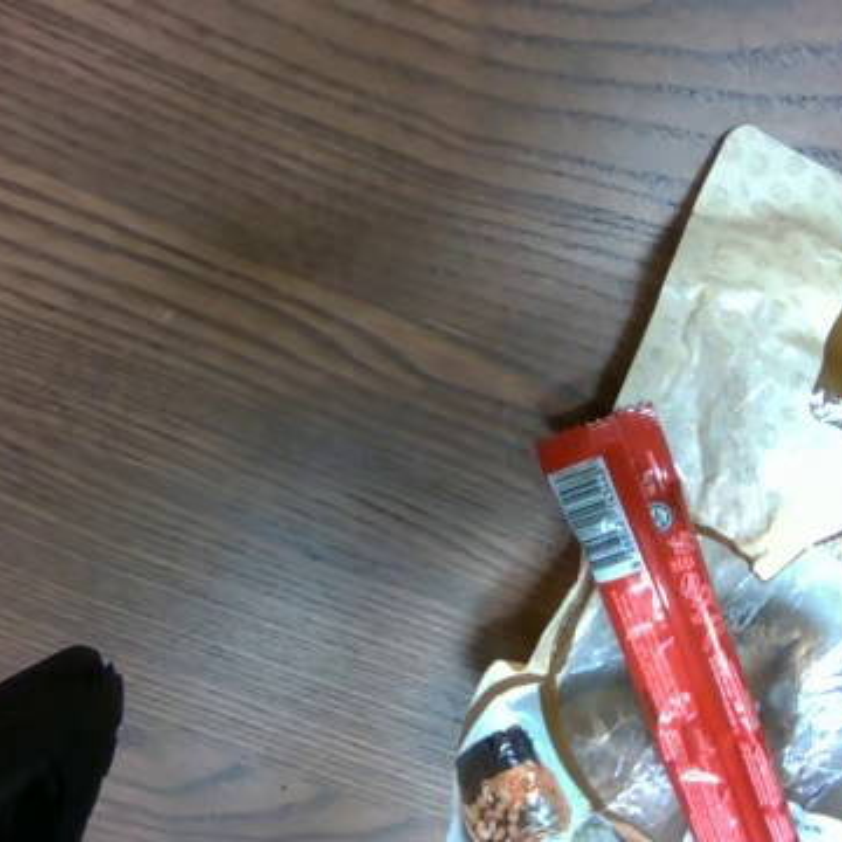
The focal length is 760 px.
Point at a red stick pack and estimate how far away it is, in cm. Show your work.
Position in the image: (609, 466)
Opposite edges: (627, 656), (721, 620)
Apparent size = √((721 − 627)² + (656 − 620)²) = 101 px
Actual size ≈ 2.7 cm
Depth = focal length × actual size / apparent size = 760 × 2.7 / 101 = 20.3 cm
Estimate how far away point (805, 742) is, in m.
0.209
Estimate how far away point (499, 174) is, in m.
0.198
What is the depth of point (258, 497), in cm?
22.5
